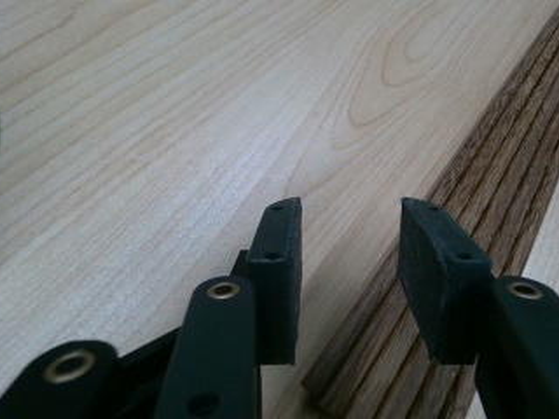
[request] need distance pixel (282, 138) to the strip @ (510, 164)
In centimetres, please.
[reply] 9.3 centimetres.
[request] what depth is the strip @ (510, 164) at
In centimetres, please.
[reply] 14.5 centimetres.
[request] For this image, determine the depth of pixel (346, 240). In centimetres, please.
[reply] 12.9 centimetres.
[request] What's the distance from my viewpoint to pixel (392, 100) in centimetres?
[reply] 16.1 centimetres.
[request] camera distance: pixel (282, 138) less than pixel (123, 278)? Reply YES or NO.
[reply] NO.
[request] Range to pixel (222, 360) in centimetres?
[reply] 5.5 centimetres.
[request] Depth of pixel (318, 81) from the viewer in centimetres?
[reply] 16.4 centimetres.
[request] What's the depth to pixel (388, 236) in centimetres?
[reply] 13.0 centimetres.
